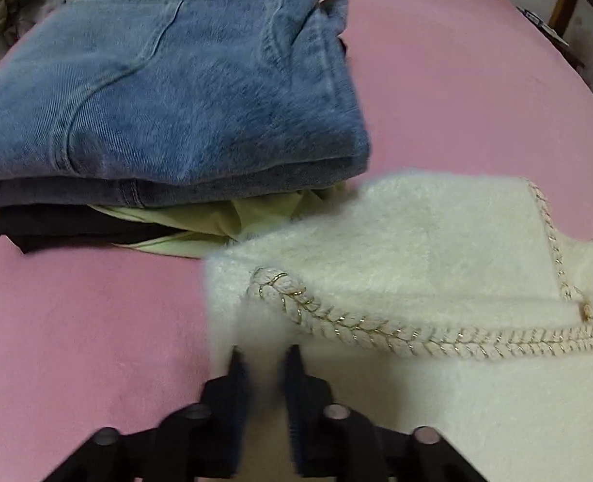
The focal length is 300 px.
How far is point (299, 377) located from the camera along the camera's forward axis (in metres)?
0.098

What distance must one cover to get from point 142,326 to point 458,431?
184mm

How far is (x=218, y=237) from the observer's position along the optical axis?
156 mm

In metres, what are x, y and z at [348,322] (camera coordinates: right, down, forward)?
(0.025, 0.038, 0.135)

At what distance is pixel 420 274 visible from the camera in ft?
0.484

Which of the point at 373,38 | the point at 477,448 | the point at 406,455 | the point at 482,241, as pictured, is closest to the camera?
the point at 406,455

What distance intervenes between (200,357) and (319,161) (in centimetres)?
11.4

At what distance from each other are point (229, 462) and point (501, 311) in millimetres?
157

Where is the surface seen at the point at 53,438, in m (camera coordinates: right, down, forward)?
(-0.156, 0.125, 0.111)

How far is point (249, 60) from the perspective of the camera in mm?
125

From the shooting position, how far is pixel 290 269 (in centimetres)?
14.6

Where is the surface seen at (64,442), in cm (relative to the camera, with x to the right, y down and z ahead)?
(-14.5, 12.4, 11.2)

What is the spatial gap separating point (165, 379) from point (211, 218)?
91 mm

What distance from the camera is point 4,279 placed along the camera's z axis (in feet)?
0.515

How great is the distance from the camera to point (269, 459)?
0.359 feet

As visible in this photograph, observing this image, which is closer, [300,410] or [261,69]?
[300,410]

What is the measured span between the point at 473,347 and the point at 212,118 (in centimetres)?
16.3

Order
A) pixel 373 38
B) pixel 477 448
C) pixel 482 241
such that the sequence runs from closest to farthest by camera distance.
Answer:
1. pixel 477 448
2. pixel 482 241
3. pixel 373 38

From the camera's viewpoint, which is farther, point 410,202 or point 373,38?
point 373,38

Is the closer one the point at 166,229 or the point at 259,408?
the point at 259,408

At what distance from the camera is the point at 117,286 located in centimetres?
16.0

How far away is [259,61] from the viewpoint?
0.410 ft

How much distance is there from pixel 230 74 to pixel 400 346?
0.488 ft
